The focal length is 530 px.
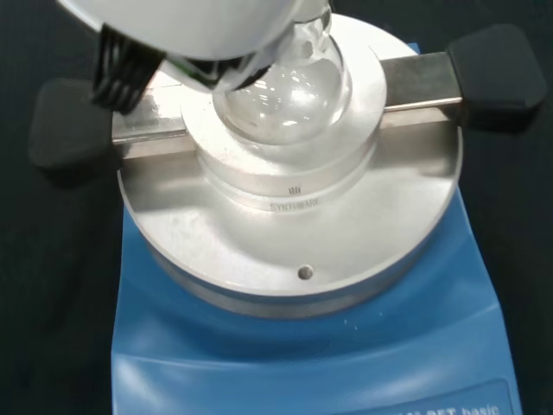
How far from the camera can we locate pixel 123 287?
0.239 m

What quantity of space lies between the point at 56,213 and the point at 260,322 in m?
0.154

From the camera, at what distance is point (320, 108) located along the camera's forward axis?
190mm

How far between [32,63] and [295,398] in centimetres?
29.0

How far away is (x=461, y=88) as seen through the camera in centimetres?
21.0

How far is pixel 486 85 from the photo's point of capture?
21.0 cm

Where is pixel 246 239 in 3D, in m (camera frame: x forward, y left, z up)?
(0.210, 0.013, -0.012)

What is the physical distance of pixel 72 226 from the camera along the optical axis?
12.02 inches

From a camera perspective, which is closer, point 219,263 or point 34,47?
point 219,263

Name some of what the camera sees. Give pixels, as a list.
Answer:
- glass flask (285, 95)

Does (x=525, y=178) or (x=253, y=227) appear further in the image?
(x=525, y=178)

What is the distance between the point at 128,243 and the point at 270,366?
8.7cm

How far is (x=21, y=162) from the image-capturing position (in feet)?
1.071

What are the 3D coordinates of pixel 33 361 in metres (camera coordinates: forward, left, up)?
(0.272, 0.125, -0.079)

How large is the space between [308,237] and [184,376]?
7.7 centimetres

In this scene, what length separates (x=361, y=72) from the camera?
0.684 feet

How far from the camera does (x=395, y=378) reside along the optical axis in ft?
0.703

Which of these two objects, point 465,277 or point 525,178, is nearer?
point 465,277
